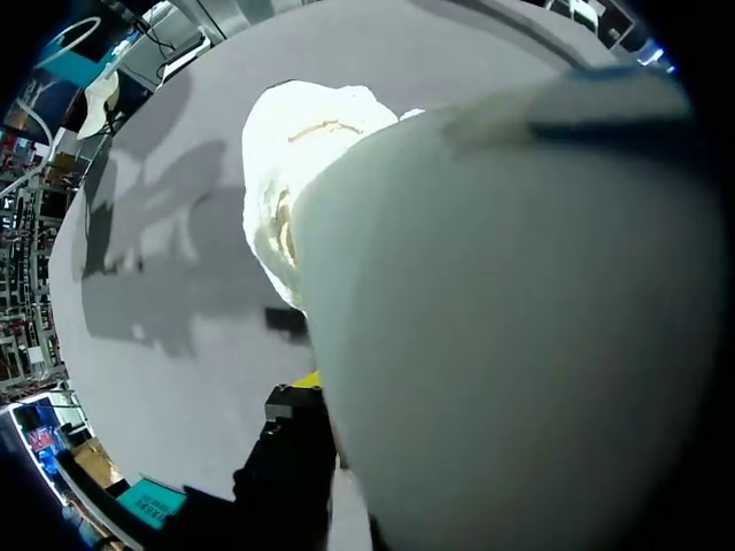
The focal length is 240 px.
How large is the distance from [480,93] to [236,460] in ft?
1.447

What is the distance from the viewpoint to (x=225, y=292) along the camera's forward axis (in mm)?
174

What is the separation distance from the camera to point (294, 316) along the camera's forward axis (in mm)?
170

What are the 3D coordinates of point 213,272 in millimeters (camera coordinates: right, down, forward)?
(-120, -2, 174)

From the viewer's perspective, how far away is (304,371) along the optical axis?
0.559 feet

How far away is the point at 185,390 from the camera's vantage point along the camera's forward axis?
18.1 cm

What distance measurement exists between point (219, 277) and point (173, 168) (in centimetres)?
13.5

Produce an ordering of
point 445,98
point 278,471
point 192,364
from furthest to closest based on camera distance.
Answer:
point 192,364 → point 445,98 → point 278,471

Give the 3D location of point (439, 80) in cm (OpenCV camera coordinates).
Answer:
(7.1, -17.3, 15.7)

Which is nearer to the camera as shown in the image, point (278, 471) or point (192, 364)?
point (278, 471)

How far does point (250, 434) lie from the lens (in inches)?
6.93

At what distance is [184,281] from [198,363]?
7.6cm

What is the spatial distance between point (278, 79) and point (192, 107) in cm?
11.1

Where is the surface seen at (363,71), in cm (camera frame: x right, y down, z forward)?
(0.4, -18.2, 16.1)

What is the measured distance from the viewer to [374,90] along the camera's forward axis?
0.527 feet

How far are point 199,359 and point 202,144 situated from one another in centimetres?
20.5

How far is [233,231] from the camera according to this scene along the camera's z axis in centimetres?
17.2

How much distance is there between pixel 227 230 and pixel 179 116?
178 mm

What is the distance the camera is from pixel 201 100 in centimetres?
17.3

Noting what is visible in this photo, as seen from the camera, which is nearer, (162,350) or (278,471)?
(278,471)

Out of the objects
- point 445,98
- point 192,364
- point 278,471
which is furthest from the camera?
point 192,364

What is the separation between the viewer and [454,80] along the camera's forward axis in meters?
0.156
